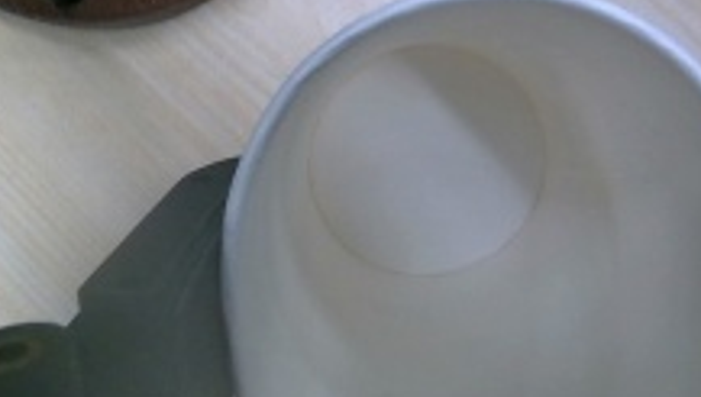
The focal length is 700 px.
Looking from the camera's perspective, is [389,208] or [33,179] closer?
[389,208]

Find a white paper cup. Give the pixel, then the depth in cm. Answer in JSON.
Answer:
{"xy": [486, 269], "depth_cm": 15.7}

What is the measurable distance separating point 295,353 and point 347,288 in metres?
0.05

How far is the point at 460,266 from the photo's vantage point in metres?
0.16

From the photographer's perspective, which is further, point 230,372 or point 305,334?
point 305,334

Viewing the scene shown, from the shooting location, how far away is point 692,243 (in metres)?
0.09

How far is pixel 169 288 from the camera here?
7.0cm

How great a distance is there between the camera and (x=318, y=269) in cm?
13.6

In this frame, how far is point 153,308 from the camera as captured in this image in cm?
6.8

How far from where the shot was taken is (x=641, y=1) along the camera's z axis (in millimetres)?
172

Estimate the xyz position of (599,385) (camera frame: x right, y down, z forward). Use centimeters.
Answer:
(3.5, 2.6, 9.7)

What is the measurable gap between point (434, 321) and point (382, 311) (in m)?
0.01

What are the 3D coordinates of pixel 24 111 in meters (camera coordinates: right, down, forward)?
(-0.082, -0.022, 0.187)

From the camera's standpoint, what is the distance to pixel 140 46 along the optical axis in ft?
0.60

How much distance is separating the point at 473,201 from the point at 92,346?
0.340 feet

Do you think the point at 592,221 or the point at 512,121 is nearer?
the point at 592,221

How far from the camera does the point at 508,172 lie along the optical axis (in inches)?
6.07

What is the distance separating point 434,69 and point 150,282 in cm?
8.8
